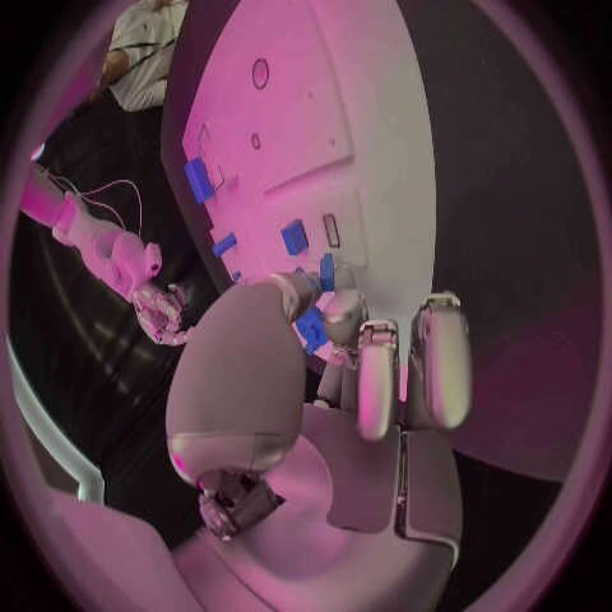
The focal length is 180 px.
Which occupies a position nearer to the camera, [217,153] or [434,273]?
[434,273]

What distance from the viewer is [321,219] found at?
0.453 feet

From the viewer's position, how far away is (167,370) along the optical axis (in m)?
0.903

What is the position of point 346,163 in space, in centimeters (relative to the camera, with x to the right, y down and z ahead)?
(2.8, -8.2, 10.7)

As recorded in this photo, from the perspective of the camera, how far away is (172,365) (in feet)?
3.042

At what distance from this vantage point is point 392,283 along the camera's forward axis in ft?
0.439

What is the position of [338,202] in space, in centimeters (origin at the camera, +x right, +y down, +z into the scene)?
(2.3, -6.3, 11.9)

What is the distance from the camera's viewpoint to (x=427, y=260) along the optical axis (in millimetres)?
105

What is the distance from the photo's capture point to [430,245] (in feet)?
0.324

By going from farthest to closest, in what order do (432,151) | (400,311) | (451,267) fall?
1. (400,311)
2. (451,267)
3. (432,151)

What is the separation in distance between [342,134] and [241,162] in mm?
130

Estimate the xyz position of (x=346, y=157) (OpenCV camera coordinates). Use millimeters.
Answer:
(26, -80, 98)

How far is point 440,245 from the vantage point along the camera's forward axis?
0.309 feet

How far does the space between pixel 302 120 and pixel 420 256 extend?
118 mm

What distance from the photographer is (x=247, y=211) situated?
209 millimetres

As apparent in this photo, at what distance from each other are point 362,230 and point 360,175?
0.033 meters

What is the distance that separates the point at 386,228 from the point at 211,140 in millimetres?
243

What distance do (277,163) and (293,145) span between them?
2.6 cm

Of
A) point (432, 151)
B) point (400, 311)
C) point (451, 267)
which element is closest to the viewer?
point (432, 151)

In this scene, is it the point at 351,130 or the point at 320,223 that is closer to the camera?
the point at 351,130

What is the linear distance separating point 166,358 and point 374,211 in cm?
130.4

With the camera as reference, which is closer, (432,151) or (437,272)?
(432,151)

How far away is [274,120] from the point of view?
0.366 ft
